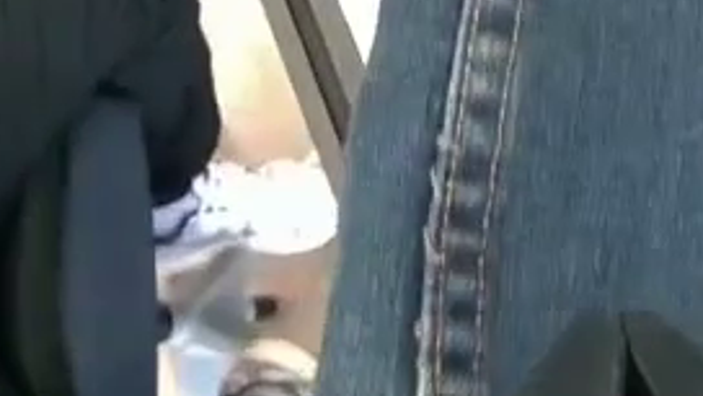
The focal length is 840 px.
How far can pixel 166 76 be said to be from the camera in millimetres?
791

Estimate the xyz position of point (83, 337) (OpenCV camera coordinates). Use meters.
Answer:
(-0.197, 0.107, 0.692)

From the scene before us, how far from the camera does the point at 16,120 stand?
27.51 inches

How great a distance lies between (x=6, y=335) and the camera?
2.244 feet

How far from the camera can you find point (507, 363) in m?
0.127

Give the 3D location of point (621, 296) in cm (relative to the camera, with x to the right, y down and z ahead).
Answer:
(4.2, 1.5, 12.5)

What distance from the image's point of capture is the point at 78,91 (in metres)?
0.728

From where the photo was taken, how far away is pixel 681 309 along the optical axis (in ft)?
0.397

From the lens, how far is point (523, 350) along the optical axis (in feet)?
0.417

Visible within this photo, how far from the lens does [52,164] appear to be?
724 millimetres

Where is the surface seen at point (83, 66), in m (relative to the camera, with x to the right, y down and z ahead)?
(-0.206, -0.105, 0.725)

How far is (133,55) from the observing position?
0.760 m
